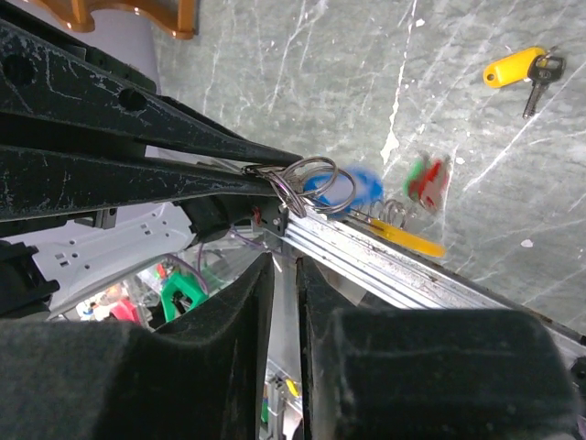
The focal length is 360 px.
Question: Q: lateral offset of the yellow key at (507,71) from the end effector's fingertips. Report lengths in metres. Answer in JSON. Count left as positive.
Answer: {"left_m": -0.185}

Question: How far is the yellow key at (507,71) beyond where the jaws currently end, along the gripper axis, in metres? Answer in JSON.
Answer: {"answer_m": 0.216}

